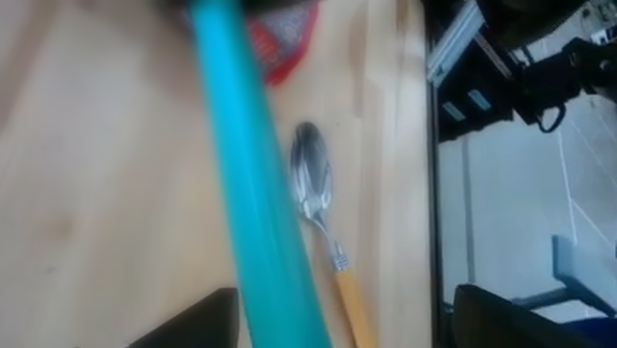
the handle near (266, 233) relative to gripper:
1.7 cm left, then 2.6 cm up, then 2.0 cm back.
